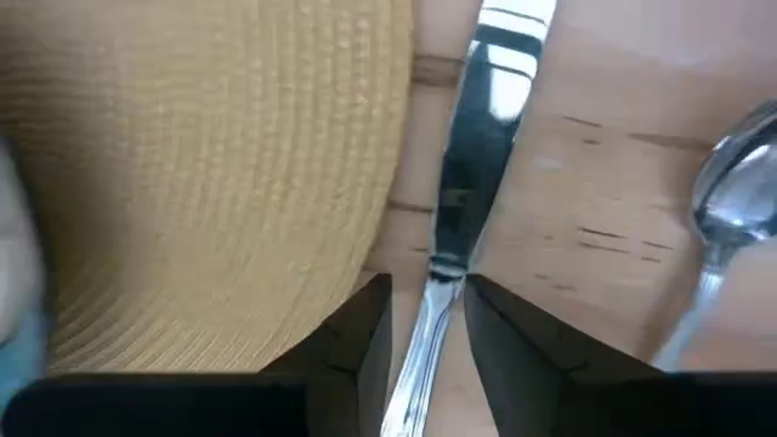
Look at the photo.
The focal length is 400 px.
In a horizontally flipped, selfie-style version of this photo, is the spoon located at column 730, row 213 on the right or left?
Left
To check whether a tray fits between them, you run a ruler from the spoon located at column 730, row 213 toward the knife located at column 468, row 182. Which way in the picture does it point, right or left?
Left
